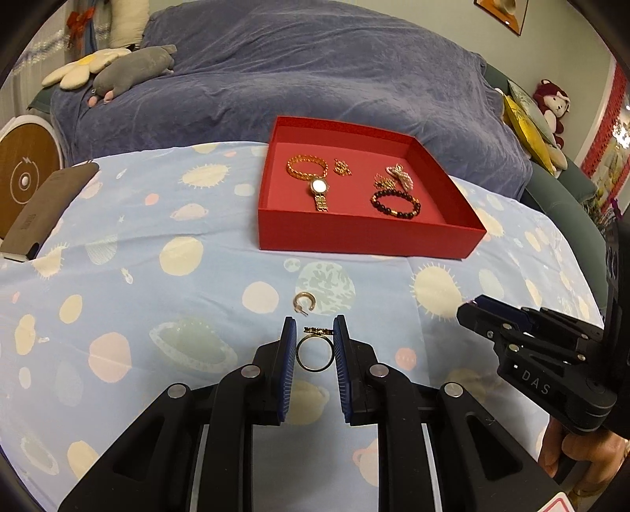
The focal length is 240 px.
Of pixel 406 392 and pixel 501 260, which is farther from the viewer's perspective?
pixel 501 260

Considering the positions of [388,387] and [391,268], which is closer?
[388,387]

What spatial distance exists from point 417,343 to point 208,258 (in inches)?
7.75

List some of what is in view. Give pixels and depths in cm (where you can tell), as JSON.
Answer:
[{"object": "brown case", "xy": [47, 208]}, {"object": "gold hoop earring", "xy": [304, 303]}, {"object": "gold bracelet", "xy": [307, 167]}, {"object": "dark bead bracelet", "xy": [396, 202]}, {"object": "red box", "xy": [366, 236], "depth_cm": 21.6}, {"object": "gold ring", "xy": [314, 353]}]

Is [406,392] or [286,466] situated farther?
[286,466]

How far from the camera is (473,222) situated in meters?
0.242

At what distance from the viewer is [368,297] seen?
0.209 metres

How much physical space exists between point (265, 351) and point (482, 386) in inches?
8.00

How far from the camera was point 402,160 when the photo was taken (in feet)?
1.276

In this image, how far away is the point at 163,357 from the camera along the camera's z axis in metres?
0.145

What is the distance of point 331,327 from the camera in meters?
0.186

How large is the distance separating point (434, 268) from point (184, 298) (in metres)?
0.243

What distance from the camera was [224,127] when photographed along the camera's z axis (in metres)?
0.654

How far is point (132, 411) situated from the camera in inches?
4.44

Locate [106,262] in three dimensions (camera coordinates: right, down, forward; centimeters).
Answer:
(-21.2, -0.3, 17.8)

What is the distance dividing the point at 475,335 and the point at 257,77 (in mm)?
981

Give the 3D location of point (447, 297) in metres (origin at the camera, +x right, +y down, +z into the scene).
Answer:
(0.135, 0.034, 0.223)

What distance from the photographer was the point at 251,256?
0.702 feet
